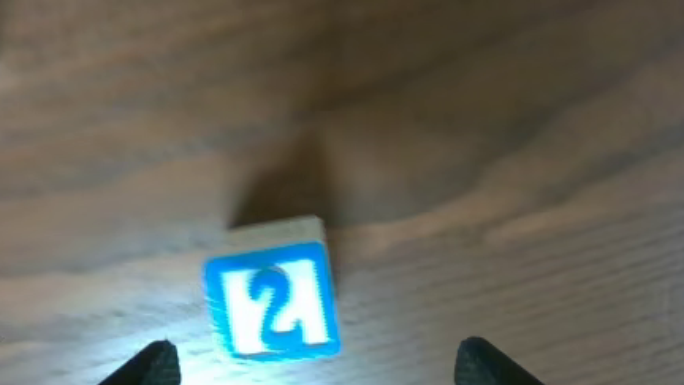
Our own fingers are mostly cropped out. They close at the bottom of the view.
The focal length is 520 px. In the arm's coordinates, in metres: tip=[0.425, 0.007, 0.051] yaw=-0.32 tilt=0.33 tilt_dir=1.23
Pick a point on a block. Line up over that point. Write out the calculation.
Block: pixel (268, 279)
Where the gripper would land: (309, 322)
Error right in the picture ≈ -0.010 m
Error up in the picture ≈ 0.011 m
Picture right, in the arm's axes = (cos(yaw), sin(yaw)) = (cos(-0.32), sin(-0.32)) = (0.949, -0.315)
Picture up, in the arm's axes = (-sin(yaw), cos(yaw)) = (0.315, 0.949)
Move = error right * picture right + error up * picture up = -0.010 * (0.949, -0.315) + 0.011 * (0.315, 0.949) = (-0.006, 0.014) m
Goal = tip + move = (0.425, 0.007) + (-0.006, 0.014) = (0.419, 0.021) m
Length of the move = sqrt((-0.006)^2 + 0.014^2) = 0.015 m
Already lined up (within 0.02 m)? 0.015 < 0.02, so yes
